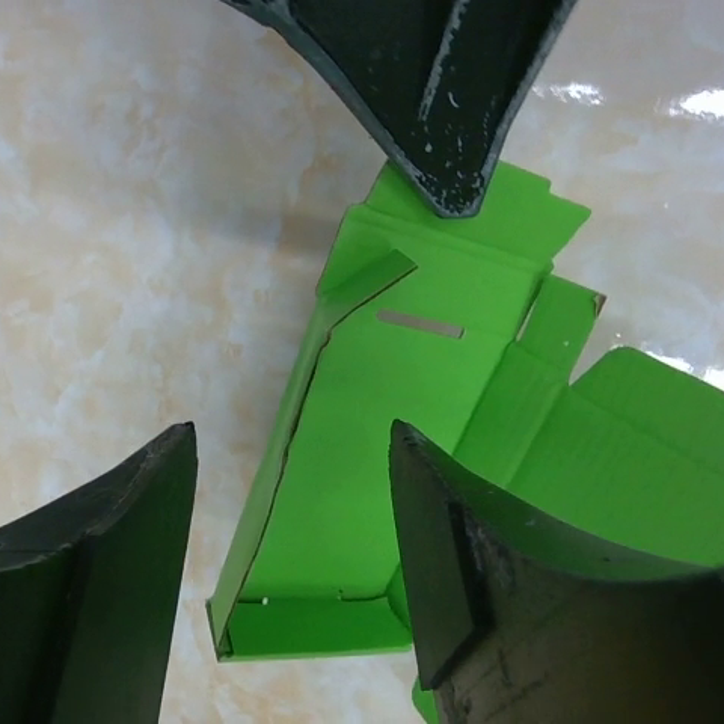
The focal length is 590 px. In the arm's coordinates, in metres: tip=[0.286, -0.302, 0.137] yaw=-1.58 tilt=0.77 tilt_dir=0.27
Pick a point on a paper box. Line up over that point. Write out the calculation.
Paper box: pixel (400, 392)
Where the gripper would land: (322, 409)
Error right in the picture ≈ 0.022 m
Error up in the picture ≈ 0.003 m
Picture right, in the arm's axes = (cos(yaw), sin(yaw)) = (cos(-1.58), sin(-1.58)) = (-0.009, -1.000)
Picture up, in the arm's axes = (-sin(yaw), cos(yaw)) = (1.000, -0.009)
Move = error right · picture right + error up · picture up = 0.022 · (-0.009, -1.000) + 0.003 · (1.000, -0.009) = (0.003, -0.022) m
Target = tip + move = (0.286, -0.302) + (0.003, -0.022) = (0.289, -0.324) m
Length of the move = √(0.003² + (-0.022)²) = 0.022 m
Lined up before the move (within 0.02 m)? 0.022 ≥ 0.02, so no
